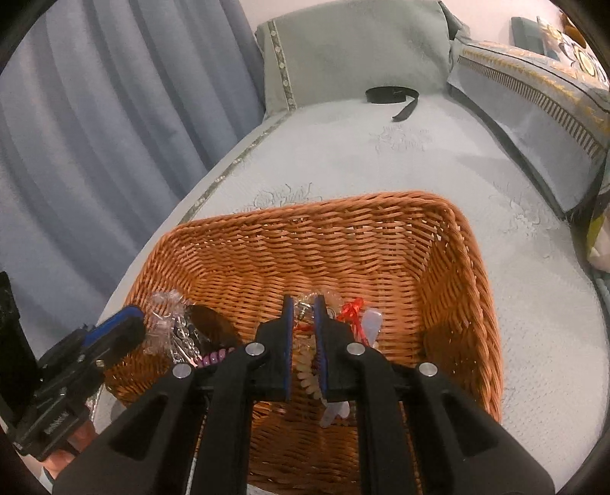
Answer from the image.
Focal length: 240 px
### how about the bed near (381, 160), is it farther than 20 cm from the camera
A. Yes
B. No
A. Yes

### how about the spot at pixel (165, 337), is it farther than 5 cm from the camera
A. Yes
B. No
A. Yes

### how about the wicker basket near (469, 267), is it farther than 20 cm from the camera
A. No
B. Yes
A. No

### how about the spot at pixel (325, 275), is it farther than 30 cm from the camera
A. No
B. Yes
A. No

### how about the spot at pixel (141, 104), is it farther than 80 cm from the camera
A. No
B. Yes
A. No

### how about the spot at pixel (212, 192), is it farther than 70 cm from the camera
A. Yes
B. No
B. No

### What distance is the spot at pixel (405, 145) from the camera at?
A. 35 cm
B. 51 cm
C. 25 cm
A. 35 cm

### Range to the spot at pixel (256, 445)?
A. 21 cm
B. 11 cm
B. 11 cm

